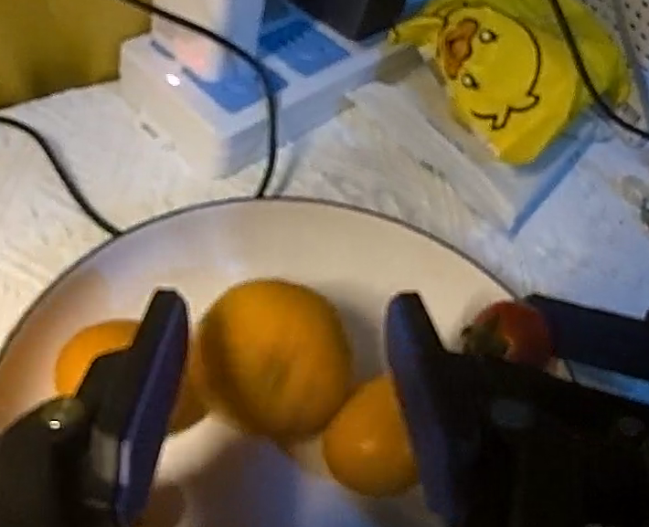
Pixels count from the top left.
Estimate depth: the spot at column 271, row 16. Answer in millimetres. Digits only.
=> 245
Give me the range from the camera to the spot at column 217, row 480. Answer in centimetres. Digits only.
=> 15.0
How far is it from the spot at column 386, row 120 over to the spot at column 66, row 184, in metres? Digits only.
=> 0.140
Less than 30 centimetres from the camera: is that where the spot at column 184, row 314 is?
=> yes
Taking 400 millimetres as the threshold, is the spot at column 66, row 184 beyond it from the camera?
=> no
